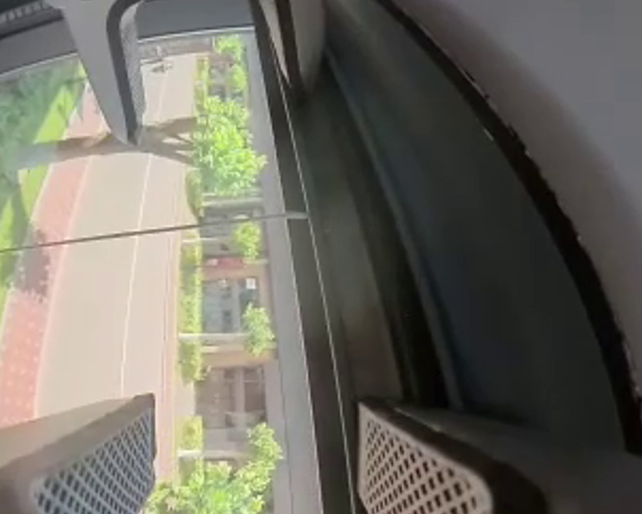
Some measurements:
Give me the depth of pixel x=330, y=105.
about 0.152 metres
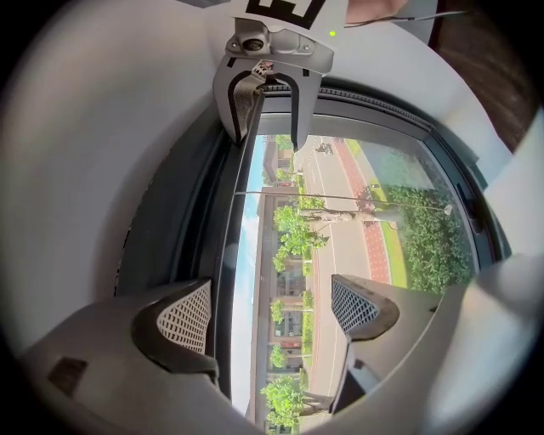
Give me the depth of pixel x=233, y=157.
about 0.143 metres
